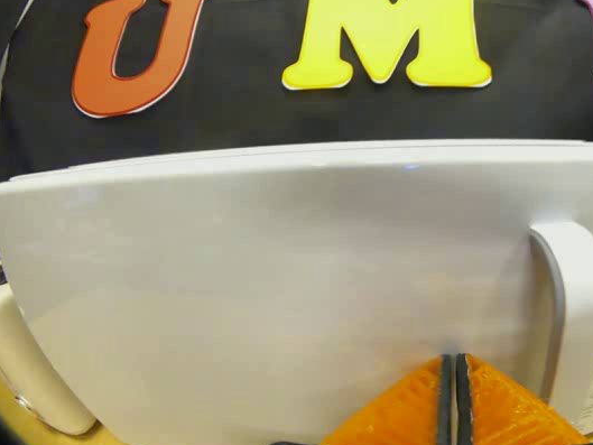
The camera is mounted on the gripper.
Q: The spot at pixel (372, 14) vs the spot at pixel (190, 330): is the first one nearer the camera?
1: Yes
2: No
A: 2
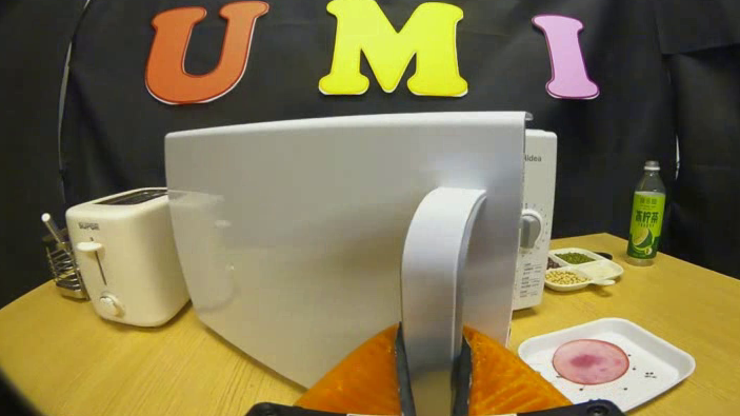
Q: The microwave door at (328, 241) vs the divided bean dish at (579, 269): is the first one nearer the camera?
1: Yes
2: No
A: 1
